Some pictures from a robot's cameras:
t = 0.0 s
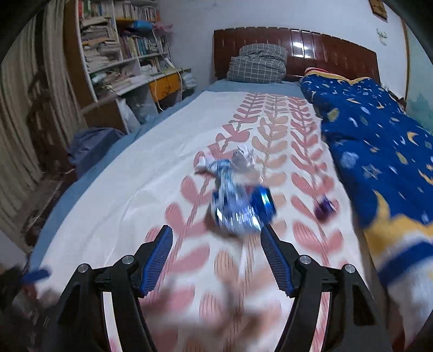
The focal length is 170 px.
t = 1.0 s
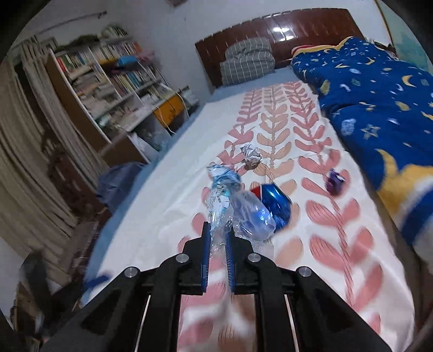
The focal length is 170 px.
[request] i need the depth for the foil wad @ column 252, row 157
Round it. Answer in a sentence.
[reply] Its depth is about 41 cm.
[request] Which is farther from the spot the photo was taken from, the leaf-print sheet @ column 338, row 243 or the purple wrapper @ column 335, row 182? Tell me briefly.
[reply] The purple wrapper, by depth.
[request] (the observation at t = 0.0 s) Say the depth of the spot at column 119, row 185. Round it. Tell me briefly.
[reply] Roughly 36 cm.
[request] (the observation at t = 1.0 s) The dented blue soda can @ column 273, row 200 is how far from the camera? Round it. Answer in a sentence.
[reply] It's 24 cm away.
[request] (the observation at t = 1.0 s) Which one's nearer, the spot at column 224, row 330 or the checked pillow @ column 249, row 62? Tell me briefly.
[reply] Should be the spot at column 224, row 330.
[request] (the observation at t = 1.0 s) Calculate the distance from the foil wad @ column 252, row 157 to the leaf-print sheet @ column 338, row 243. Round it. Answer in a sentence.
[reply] I'd say 29 cm.
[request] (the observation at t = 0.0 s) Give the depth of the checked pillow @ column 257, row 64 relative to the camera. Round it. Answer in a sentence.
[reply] The depth is 99 cm.
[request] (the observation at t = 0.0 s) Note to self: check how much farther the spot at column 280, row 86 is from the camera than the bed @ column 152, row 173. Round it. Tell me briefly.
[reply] Looks like 63 cm.
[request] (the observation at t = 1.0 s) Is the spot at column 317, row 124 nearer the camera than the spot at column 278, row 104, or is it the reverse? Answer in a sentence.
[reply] The spot at column 317, row 124 is nearer the lens.
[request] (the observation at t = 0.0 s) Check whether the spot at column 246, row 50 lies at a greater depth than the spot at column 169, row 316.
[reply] yes
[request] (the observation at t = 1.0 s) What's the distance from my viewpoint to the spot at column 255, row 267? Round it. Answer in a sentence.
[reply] It's 7 cm away.
